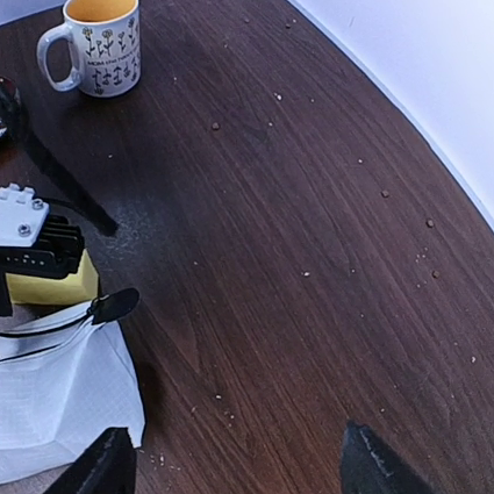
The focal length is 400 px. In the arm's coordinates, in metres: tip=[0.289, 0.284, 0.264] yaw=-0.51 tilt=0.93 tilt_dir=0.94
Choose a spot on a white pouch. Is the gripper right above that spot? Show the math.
White pouch: pixel (20, 414)
Spot straight below the gripper: (191, 439)
Error right in the image ≈ -0.132 m
Error up in the image ≈ 0.008 m
Image right, in the arm's axes = (cos(yaw), sin(yaw)) = (cos(-0.51), sin(-0.51)) = (0.873, -0.488)
Image up, in the arm's axes = (-sin(yaw), cos(yaw)) = (0.488, 0.873)
Move = error right * image right + error up * image up = -0.132 * (0.873, -0.488) + 0.008 * (0.488, 0.873) = (-0.111, 0.071) m
New position = tip + move = (0.289, 0.284) + (-0.111, 0.071) = (0.178, 0.355) m
Length of the move = sqrt((-0.111)^2 + 0.071^2) = 0.132 m
Lined up (within 0.02 m)? 0.132 >= 0.02, so no
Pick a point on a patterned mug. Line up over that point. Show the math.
Patterned mug: pixel (100, 29)
Spot straight below the gripper: (191, 439)
Error right in the image ≈ -0.122 m
Error up in the image ≈ 0.378 m
Image right, in the arm's axes = (cos(yaw), sin(yaw)) = (cos(-0.51), sin(-0.51)) = (0.873, -0.488)
Image up, in the arm's axes = (-sin(yaw), cos(yaw)) = (0.488, 0.873)
Move = error right * image right + error up * image up = -0.122 * (0.873, -0.488) + 0.378 * (0.488, 0.873) = (0.078, 0.390) m
New position = tip + move = (0.289, 0.284) + (0.078, 0.390) = (0.367, 0.674) m
Length of the move = sqrt(0.078^2 + 0.390^2) = 0.398 m
Lined up before moving (within 0.02 m)? 0.398 >= 0.02, so no
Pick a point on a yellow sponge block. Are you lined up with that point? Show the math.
Yellow sponge block: pixel (79, 286)
Spot straight below the gripper: (191, 439)
Error right in the image ≈ -0.100 m
Error up in the image ≈ 0.120 m
Image right, in the arm's axes = (cos(yaw), sin(yaw)) = (cos(-0.51), sin(-0.51)) = (0.873, -0.488)
Image up, in the arm's axes = (-sin(yaw), cos(yaw)) = (0.488, 0.873)
Move = error right * image right + error up * image up = -0.100 * (0.873, -0.488) + 0.120 * (0.488, 0.873) = (-0.029, 0.154) m
New position = tip + move = (0.289, 0.284) + (-0.029, 0.154) = (0.260, 0.438) m
Length of the move = sqrt((-0.029)^2 + 0.154^2) = 0.157 m
Lined up (within 0.02 m)? 0.157 >= 0.02, so no
